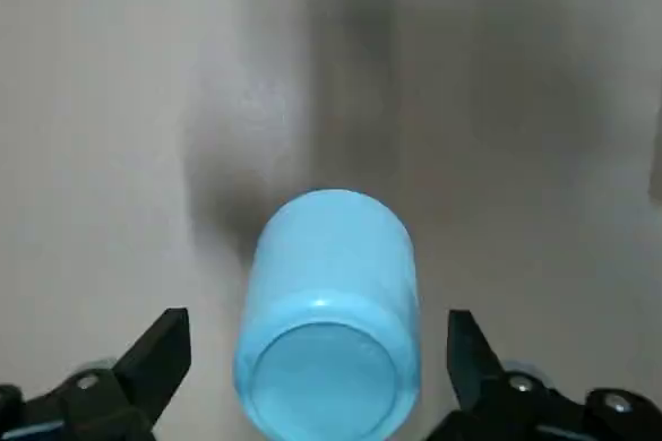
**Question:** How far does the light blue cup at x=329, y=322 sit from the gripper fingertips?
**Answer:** 3.6 centimeters.

